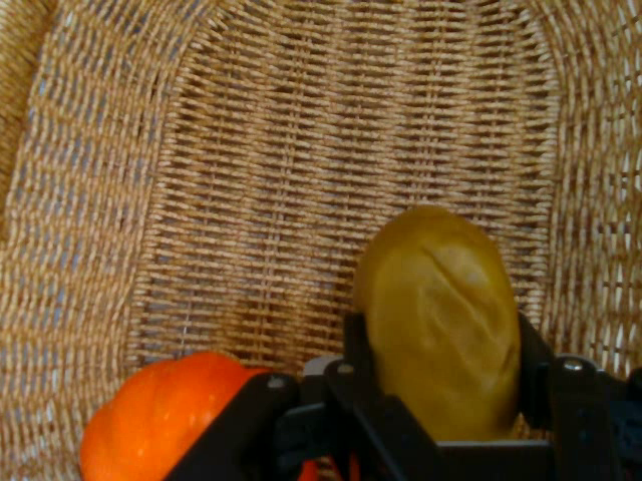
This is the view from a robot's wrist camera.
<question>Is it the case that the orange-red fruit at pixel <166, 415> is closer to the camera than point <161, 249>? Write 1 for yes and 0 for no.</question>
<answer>1</answer>
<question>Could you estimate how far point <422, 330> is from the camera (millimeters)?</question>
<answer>160 millimeters</answer>
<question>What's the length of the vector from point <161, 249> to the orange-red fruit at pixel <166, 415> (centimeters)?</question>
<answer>10.3 centimeters</answer>
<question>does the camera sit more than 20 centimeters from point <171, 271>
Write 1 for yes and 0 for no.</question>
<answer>1</answer>
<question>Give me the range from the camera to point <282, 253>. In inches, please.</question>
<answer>10.9 inches</answer>
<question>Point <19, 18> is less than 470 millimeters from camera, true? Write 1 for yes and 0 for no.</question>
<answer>1</answer>
